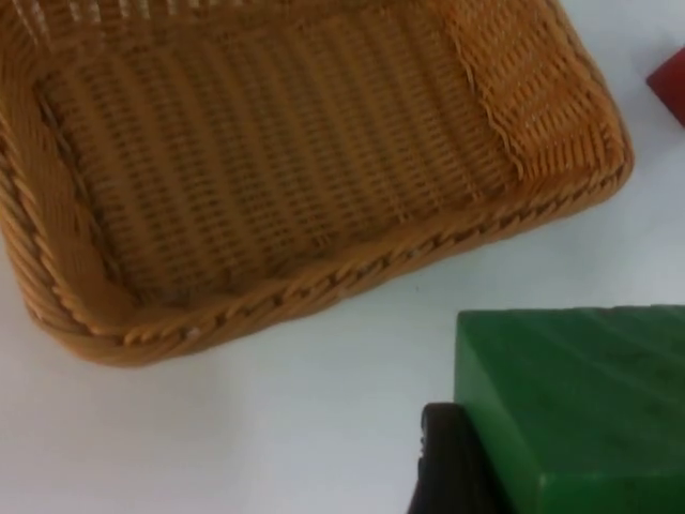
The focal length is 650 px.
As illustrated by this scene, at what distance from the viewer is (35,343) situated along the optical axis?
0.941 feet

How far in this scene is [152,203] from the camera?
1.017 feet

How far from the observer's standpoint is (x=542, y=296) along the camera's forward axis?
369mm

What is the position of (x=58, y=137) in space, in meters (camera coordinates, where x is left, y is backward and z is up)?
(0.133, -0.305, 0.061)

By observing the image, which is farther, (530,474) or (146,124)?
(146,124)

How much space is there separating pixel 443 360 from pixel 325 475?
8.5 centimetres

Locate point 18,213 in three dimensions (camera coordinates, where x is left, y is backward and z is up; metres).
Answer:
(0.117, -0.237, 0.020)

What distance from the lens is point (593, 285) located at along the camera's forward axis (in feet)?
1.251

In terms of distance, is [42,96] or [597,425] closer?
[597,425]

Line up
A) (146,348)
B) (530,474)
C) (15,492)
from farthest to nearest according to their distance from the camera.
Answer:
(15,492) → (146,348) → (530,474)

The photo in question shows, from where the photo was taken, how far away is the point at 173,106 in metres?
0.332

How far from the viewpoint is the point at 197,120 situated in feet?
1.088

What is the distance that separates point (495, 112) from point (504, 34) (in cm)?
4.3

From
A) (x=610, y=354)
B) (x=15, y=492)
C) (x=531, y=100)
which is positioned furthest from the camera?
(x=531, y=100)

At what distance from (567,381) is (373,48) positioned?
321 mm

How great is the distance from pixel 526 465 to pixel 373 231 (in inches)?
10.43

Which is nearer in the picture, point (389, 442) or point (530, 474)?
point (530, 474)

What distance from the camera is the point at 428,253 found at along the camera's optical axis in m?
0.284

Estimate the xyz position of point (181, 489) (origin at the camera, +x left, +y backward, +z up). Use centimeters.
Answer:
(7.1, -28.4, -9.5)

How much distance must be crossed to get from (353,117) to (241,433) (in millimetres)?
177

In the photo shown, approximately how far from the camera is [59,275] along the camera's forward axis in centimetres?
23.3

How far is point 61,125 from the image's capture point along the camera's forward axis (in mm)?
309
